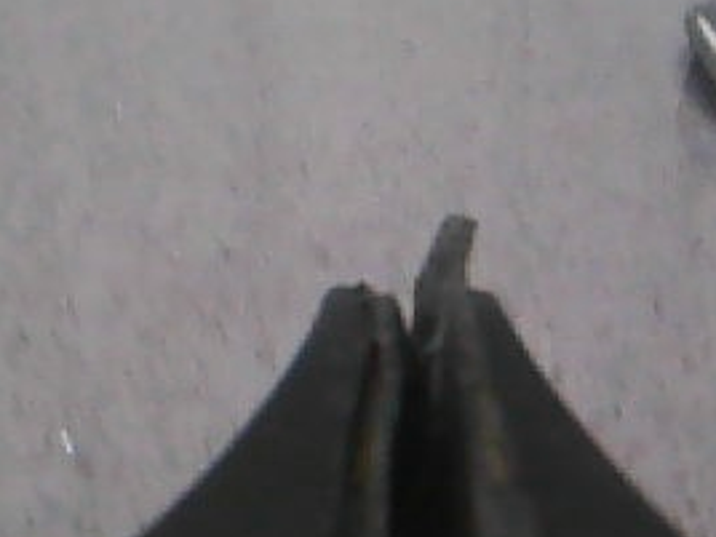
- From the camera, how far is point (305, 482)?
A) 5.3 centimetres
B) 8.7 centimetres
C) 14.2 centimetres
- B
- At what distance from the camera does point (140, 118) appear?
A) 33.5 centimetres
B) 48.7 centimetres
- B
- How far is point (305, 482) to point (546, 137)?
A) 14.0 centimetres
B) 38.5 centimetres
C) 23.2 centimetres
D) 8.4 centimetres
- B
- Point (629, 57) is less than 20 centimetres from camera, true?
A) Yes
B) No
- B
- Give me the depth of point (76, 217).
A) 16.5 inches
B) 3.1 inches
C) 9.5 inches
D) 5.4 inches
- A
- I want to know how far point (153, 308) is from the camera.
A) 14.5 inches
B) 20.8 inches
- A
